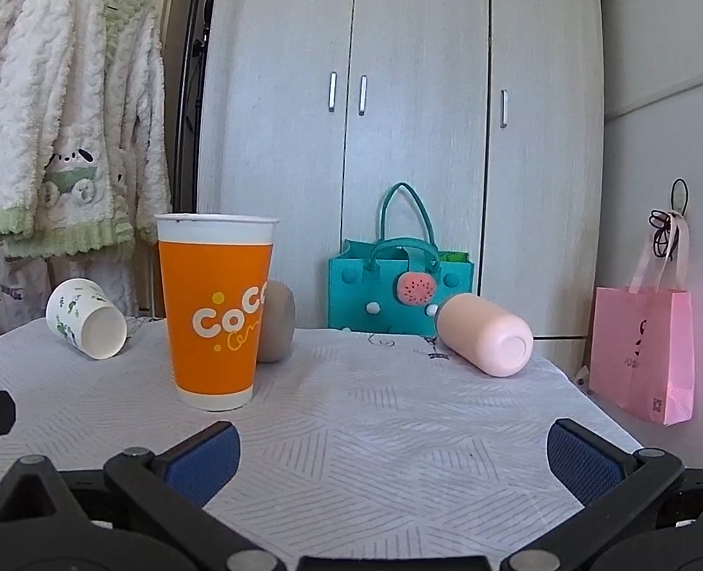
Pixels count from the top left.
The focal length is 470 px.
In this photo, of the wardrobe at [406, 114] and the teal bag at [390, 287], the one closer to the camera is the teal bag.
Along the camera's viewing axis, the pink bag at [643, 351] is 85.6 centimetres out.
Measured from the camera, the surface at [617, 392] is 94.6 centimetres away.
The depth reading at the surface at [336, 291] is 98.8 centimetres.
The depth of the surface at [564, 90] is 113.7 centimetres.
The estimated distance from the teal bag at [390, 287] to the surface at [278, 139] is 46.1 centimetres.
